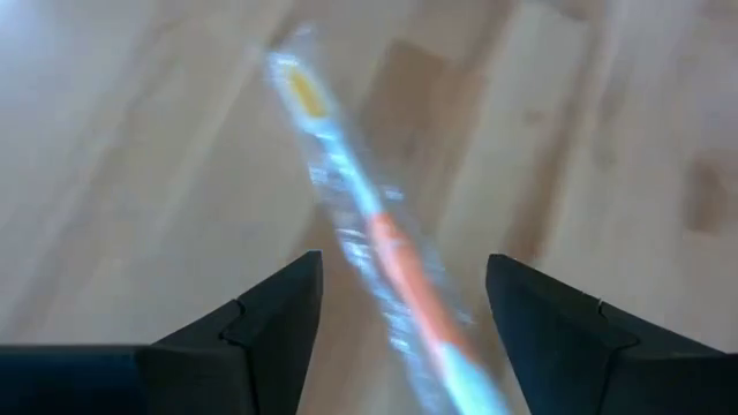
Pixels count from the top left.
Estimate the left/right move needed to align the gripper with the orange-and-white wrapped toothbrush located at (381, 265).
0.007 m to the left
Going 0.0091 m along the direction the fingers point: short of the orange-and-white wrapped toothbrush located at (381, 265) still?
Yes
